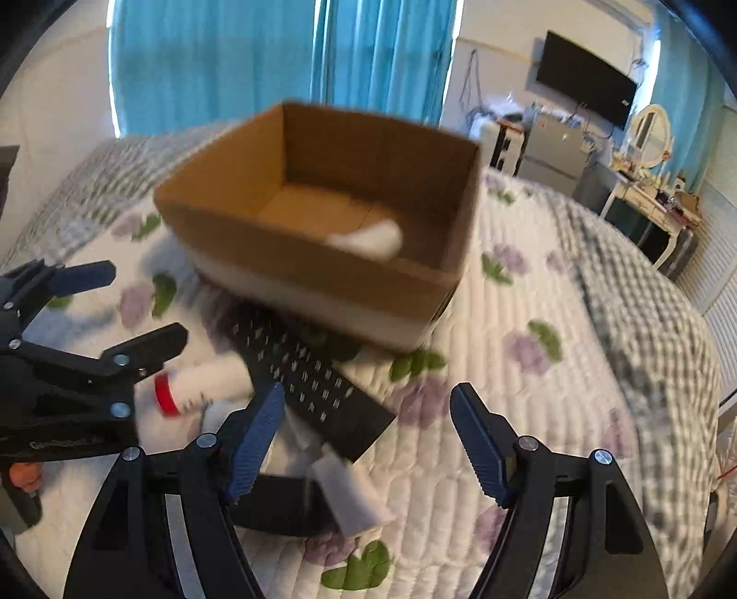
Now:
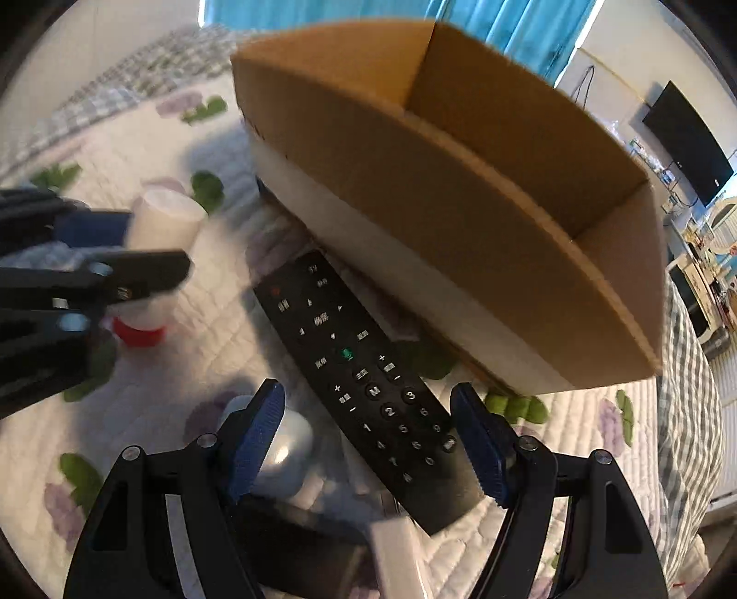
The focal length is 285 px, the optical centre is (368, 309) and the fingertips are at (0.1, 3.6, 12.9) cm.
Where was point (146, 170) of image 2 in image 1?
[120, 281]
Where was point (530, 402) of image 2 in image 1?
[429, 353]
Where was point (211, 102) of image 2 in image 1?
[149, 219]
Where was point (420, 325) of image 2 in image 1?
[327, 329]
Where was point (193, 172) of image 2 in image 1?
[152, 274]
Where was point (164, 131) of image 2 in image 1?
[123, 250]
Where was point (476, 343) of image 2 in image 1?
[368, 328]
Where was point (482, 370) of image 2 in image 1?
[382, 344]
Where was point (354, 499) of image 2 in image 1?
[298, 454]
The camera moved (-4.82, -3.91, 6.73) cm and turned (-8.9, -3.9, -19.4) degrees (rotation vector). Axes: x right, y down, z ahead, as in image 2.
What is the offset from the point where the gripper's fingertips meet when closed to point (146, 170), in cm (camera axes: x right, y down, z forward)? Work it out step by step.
In image 1: (120, 281)
Lens distortion: too large to triangulate
Estimated depth ≈ 13.3 cm
Right of the camera ≈ -15.3 cm
Down from the camera ≈ -9.6 cm
From the fingertips = (right, down, depth) - fingertips = (-15.3, -9.6, 13.3) - (0.1, 3.6, 12.9) = (-15.4, -13.2, 0.4) cm
Between the fingers? no
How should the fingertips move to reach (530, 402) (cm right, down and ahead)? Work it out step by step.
In image 1: (429, 353)
Lens distortion: too large to triangulate
Estimated depth ≈ 15.0 cm
Right of the camera ≈ 10.1 cm
Down from the camera ≈ 5.8 cm
From the fingertips = (right, down, depth) - fingertips = (10.1, 5.8, 15.0) - (0.1, 3.6, 12.9) = (10.0, 2.2, 2.1) cm
Between the fingers? no
